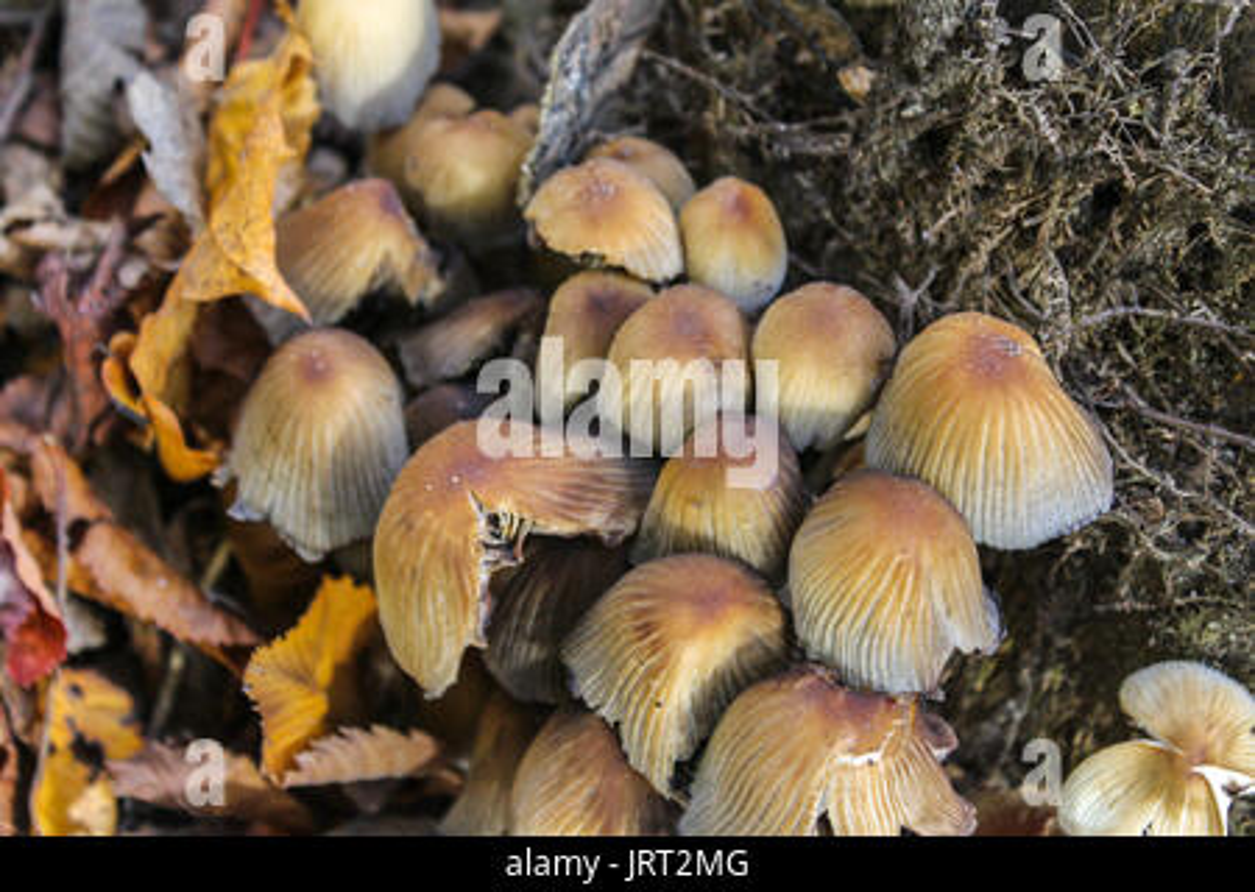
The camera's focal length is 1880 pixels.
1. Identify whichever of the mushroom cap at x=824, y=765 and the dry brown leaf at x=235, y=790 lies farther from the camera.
the dry brown leaf
